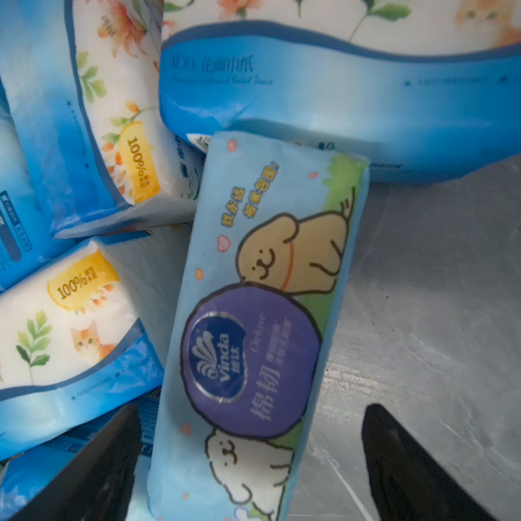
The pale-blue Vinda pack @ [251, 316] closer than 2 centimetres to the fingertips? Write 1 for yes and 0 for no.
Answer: 0
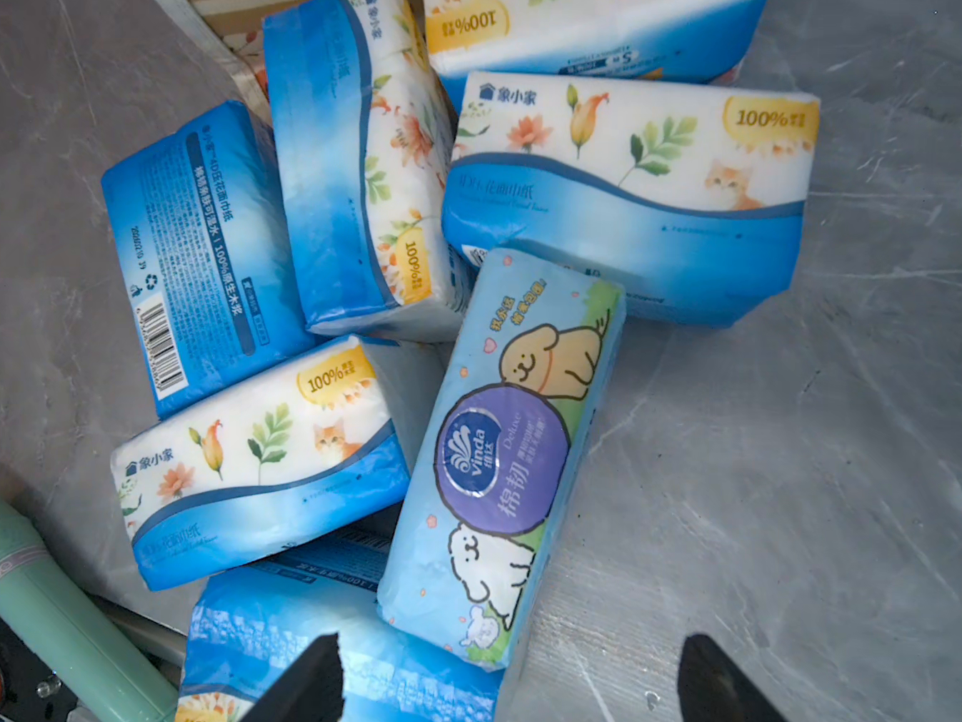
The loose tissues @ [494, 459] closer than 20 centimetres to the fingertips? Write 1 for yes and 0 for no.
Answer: 1
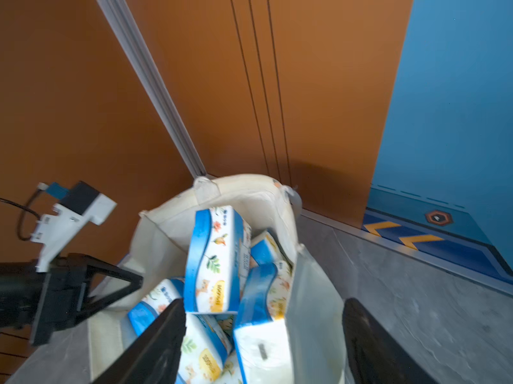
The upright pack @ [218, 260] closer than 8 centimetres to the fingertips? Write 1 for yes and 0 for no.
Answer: 0
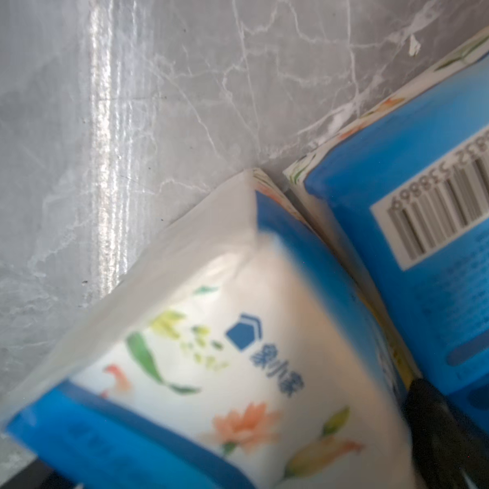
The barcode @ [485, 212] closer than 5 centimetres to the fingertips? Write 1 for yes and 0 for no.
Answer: 0
